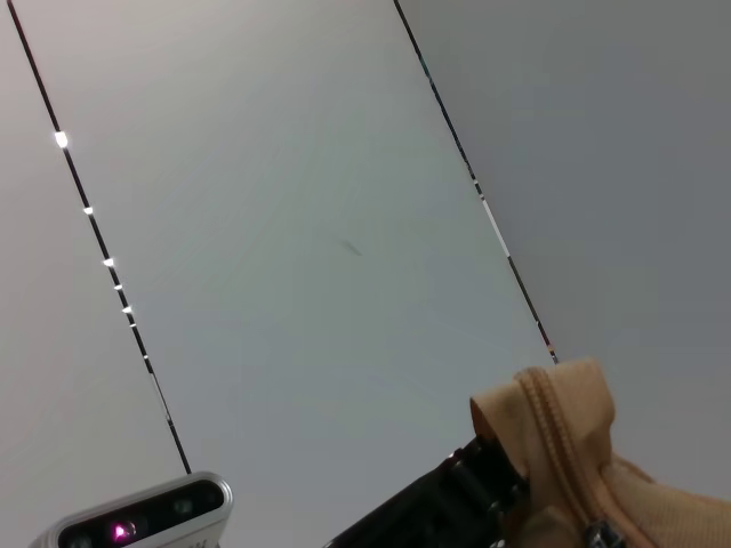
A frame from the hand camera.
### the depth at the spot at 713,45 (inches)? Tell me briefly.
That's 18.0 inches.

### the depth at the spot at 47,403 (inches)? Tell me briefly.
That's 26.1 inches.

### the depth at the spot at 102,49 (inches)? Tell me briefly.
That's 28.7 inches.

